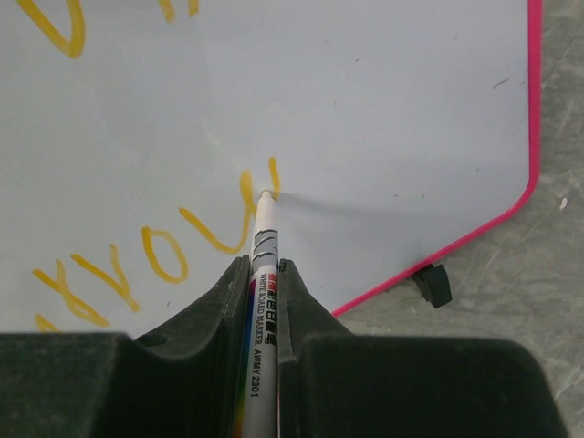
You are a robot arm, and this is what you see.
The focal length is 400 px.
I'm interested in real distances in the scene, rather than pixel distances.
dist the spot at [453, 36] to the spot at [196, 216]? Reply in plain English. It comes to 13.7 centimeters.
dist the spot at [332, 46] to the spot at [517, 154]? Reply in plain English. It comes to 13.3 centimeters.
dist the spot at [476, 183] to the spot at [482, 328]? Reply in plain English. It comes to 10.7 centimeters.
